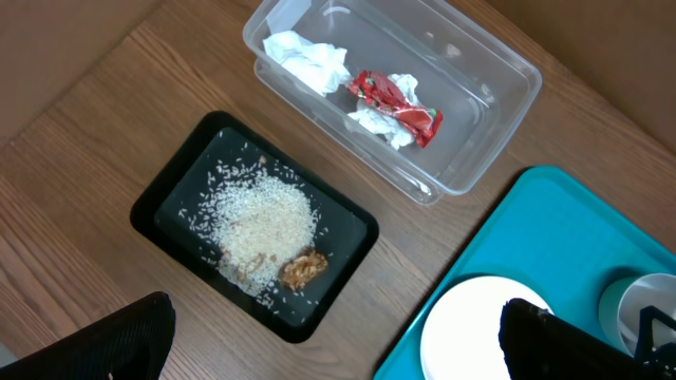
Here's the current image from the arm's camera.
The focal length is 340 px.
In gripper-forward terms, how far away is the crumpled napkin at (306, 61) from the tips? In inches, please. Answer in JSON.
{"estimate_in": 16.3}

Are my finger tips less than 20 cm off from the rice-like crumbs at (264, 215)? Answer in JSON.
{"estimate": false}

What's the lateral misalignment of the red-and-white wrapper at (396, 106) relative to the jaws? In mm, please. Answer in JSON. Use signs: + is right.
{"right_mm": 72}

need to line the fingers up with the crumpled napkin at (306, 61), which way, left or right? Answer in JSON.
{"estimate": "left"}

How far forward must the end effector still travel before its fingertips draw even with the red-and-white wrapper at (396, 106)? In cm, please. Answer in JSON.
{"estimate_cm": 36.6}

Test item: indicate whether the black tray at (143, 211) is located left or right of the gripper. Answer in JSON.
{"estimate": "left"}

